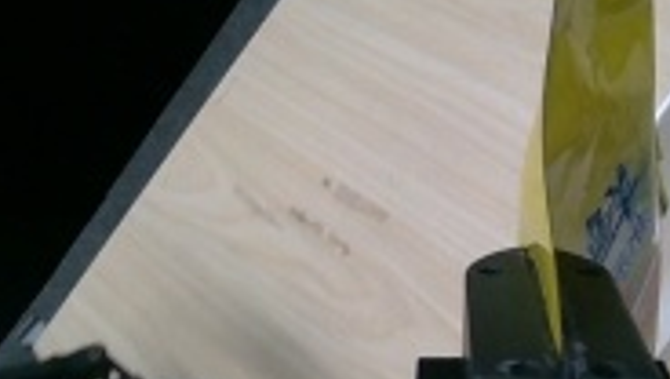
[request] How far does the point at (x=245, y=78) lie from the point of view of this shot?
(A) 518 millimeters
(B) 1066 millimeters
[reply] (A) 518 millimeters
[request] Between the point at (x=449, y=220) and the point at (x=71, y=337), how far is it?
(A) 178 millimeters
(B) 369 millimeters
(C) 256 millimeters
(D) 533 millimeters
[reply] (C) 256 millimeters
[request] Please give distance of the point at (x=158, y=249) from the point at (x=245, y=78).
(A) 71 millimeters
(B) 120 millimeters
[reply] (B) 120 millimeters
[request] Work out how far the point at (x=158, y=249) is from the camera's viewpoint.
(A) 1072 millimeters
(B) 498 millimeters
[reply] (B) 498 millimeters
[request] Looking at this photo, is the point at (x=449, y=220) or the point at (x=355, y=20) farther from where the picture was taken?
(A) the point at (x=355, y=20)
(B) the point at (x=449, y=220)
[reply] (A) the point at (x=355, y=20)
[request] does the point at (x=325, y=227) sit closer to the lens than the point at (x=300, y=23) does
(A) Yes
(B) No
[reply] (A) Yes
